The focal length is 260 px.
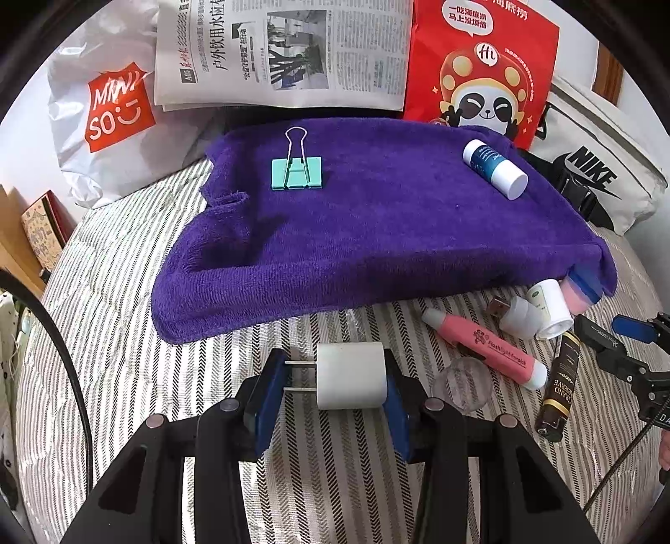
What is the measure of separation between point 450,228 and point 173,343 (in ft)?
0.668

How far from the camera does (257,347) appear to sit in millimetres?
128

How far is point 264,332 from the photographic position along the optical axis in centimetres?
13.3

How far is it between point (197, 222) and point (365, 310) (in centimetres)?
10.7

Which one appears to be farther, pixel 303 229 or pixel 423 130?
pixel 423 130

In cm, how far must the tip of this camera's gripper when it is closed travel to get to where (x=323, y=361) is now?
2.9

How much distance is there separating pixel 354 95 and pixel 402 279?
229 millimetres

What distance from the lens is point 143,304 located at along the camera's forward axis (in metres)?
0.142

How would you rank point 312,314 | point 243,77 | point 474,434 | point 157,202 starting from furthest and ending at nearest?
point 157,202 → point 243,77 → point 312,314 → point 474,434

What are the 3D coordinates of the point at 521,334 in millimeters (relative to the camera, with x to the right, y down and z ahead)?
(112, 26, 120)

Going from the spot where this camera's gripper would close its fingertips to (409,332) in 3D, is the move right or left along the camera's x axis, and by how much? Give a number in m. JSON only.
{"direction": "right", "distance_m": 0.043}

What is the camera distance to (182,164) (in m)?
0.241

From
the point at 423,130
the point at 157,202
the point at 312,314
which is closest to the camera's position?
the point at 312,314

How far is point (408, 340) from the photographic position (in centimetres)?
13.1

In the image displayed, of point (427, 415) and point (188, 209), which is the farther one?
point (188, 209)

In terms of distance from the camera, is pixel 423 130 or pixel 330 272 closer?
pixel 330 272

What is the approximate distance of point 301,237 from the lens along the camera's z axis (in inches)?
6.58

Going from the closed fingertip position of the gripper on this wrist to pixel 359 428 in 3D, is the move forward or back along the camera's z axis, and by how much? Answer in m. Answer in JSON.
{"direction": "back", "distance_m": 0.025}

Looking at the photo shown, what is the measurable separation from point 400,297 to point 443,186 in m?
0.143

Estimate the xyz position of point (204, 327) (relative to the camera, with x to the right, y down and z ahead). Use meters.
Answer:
(-0.067, 0.020, 0.125)

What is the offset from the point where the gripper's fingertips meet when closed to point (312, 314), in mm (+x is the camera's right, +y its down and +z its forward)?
(-10, -22, 9)

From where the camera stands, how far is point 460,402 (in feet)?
0.363

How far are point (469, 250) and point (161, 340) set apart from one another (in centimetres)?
18.1

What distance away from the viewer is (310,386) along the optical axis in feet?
0.386

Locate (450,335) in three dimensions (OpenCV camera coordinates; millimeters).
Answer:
(63, 24, 124)

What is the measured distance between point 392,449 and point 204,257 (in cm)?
12.9

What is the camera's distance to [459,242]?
0.554ft
